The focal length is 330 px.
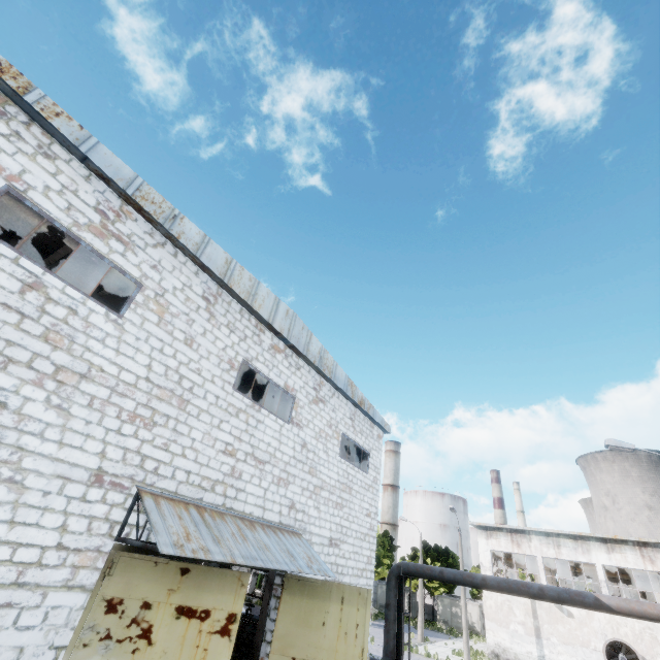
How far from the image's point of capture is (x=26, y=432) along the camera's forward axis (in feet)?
18.7

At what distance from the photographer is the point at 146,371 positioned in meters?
7.67

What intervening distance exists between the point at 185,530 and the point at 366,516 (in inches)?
410

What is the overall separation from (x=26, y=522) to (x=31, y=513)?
5.4 inches

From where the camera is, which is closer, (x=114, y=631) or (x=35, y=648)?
(x=35, y=648)

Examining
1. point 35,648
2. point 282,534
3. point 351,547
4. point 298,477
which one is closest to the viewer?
point 35,648

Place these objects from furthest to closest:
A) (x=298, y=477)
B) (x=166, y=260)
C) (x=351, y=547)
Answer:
(x=351, y=547), (x=298, y=477), (x=166, y=260)

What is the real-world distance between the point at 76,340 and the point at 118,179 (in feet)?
12.6

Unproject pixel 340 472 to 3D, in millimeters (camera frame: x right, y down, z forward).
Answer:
(453, 5982, 13820)

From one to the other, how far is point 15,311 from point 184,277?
3.69 meters

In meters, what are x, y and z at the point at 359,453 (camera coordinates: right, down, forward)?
(1.59, 6.68, 17.89)

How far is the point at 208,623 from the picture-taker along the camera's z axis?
667 centimetres

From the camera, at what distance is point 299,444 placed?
1187 centimetres

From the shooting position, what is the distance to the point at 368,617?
9.80 m

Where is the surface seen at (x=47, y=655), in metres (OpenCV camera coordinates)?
(-4.62, 5.33, 5.41)

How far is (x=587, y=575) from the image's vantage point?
3897cm

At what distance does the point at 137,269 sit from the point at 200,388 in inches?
132

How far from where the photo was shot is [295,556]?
9047 mm

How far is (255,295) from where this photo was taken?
10898 mm

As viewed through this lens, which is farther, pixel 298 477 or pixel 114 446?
pixel 298 477

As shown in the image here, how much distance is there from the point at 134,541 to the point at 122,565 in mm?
776

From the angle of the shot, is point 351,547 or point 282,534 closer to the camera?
point 282,534

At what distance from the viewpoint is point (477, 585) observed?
14812mm
